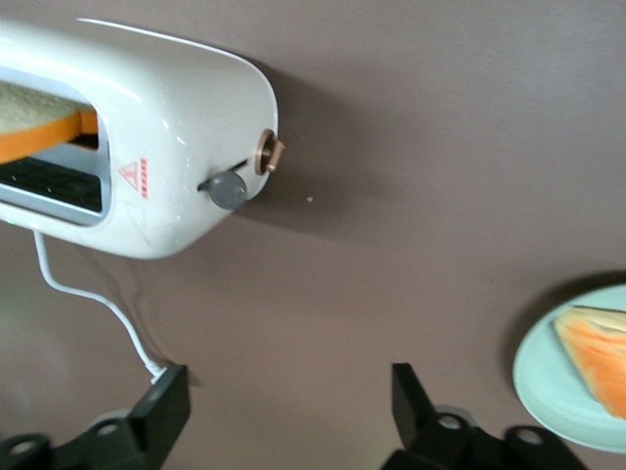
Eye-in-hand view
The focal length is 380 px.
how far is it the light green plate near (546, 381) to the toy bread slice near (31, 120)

approximately 48.5cm

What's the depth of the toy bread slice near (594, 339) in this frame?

approximately 33.3cm

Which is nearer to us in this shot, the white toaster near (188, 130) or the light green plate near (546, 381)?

the white toaster

